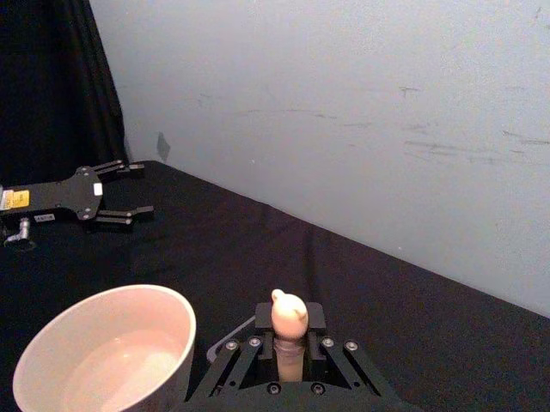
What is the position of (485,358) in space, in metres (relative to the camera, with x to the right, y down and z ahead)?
(0.202, 0.144, 0.317)

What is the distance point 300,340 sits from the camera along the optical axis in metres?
0.15

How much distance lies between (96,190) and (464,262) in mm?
438

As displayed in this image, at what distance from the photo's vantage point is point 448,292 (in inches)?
15.29

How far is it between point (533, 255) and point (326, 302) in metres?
0.22

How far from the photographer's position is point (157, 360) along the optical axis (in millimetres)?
315

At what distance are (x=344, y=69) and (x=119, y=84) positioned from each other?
0.70m

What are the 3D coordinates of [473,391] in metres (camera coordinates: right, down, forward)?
(0.176, 0.163, 0.294)

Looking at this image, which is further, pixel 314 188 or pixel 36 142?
pixel 36 142

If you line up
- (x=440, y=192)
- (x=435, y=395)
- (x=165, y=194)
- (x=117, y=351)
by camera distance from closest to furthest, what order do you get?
1. (x=435, y=395)
2. (x=117, y=351)
3. (x=440, y=192)
4. (x=165, y=194)

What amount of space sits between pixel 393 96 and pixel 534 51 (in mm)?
133

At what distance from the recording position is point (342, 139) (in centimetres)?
46.3

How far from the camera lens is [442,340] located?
0.34 m

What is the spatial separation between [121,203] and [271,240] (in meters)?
0.34

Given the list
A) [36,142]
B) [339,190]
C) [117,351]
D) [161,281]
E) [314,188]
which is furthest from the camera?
[36,142]

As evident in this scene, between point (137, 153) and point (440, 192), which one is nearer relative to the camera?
point (440, 192)

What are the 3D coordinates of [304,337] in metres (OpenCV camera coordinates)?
(0.014, 0.057, 0.147)

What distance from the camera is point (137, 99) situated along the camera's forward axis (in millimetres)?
848

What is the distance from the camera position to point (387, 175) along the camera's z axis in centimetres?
43.6

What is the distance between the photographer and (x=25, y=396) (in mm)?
223

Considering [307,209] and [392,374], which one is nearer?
[392,374]

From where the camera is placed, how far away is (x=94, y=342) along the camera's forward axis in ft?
1.01

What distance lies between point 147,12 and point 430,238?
678mm
